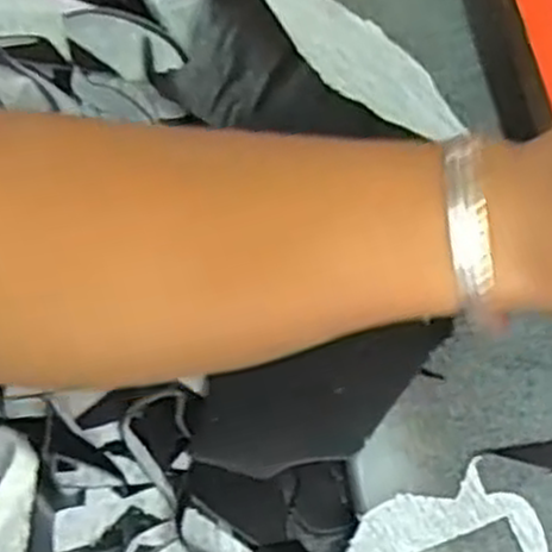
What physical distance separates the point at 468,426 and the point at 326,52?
22.7cm

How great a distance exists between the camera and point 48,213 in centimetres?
27.9

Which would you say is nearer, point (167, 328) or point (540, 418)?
point (167, 328)

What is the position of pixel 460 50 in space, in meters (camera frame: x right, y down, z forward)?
(0.112, -0.136, 0.561)

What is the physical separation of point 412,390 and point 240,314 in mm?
203

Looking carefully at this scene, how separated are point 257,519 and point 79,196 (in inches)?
9.15

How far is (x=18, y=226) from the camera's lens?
10.98 inches

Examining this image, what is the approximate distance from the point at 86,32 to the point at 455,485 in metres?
0.318

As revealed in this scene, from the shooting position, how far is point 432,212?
0.891ft

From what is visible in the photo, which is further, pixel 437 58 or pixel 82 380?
pixel 437 58

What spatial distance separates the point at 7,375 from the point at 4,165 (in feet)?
0.244

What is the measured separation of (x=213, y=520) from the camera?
44.9 cm

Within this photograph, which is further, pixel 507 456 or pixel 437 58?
pixel 437 58

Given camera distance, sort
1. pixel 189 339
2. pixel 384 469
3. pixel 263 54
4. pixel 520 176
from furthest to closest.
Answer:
1. pixel 263 54
2. pixel 384 469
3. pixel 189 339
4. pixel 520 176

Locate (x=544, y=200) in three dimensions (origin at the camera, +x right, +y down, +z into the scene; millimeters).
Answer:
(75, -21, 256)

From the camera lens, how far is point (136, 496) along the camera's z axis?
0.449 metres

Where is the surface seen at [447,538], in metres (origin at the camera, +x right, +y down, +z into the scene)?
(0.083, 0.127, 0.435)

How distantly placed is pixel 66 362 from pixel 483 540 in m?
0.237

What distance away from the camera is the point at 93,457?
446mm

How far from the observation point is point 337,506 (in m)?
0.477

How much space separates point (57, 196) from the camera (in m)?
0.280

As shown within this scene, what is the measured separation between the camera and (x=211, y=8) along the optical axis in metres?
0.539

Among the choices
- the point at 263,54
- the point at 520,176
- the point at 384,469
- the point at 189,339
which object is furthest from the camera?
the point at 263,54
